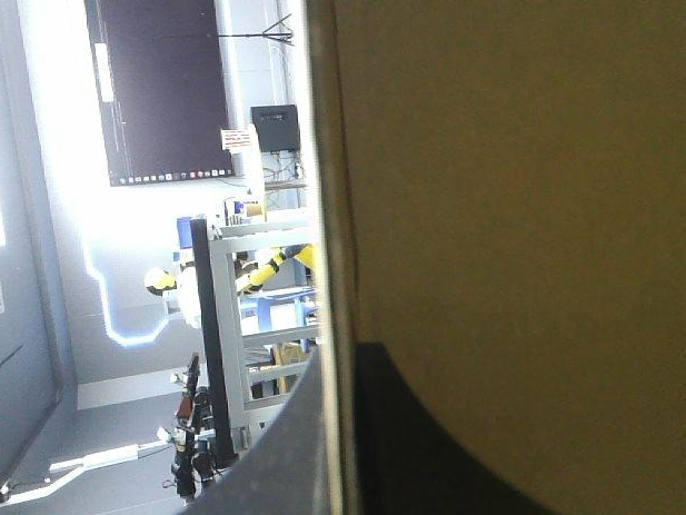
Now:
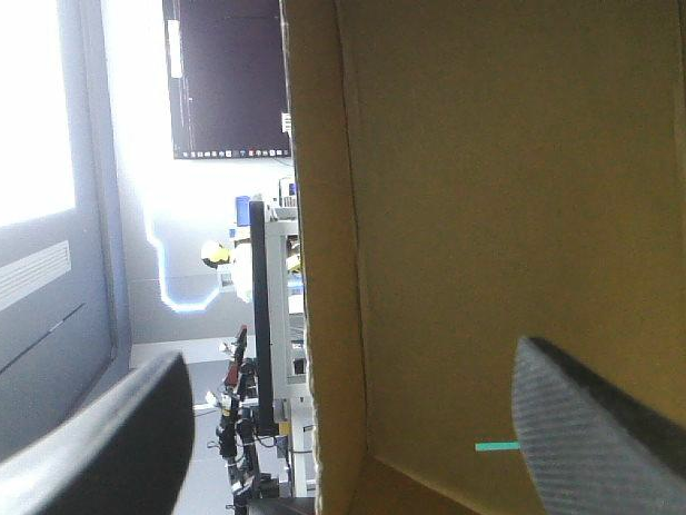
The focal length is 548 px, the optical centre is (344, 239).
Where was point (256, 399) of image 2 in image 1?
[212, 430]
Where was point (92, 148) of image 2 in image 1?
[21, 180]
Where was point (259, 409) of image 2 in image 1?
[216, 440]
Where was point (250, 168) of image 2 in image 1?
[192, 190]
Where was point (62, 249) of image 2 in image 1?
out of view
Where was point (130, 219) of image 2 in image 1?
[67, 252]
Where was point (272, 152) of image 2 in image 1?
[215, 173]
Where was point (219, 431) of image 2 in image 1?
[175, 468]
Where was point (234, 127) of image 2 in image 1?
[172, 149]
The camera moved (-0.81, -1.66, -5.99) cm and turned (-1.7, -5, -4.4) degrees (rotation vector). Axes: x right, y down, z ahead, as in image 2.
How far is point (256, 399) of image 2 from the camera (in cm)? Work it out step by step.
Match in image 1: (212, 430)
Lens distortion: small
Without the rotation = (212, 430) rotated by (1.7, 5, 4.4) degrees = (249, 400)
Disparity in x = 249 - 256 = -7 px, too small to triangulate
Depth by eye: about 211.1 cm
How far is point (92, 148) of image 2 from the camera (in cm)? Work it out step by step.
Match in image 1: (21, 180)
Lens distortion: small
Without the rotation = (21, 180) rotated by (1.7, 5, 4.4) degrees = (87, 145)
Disparity in x = 87 - 92 = -5 px, too small to triangulate
Depth by eye: about 513.2 cm
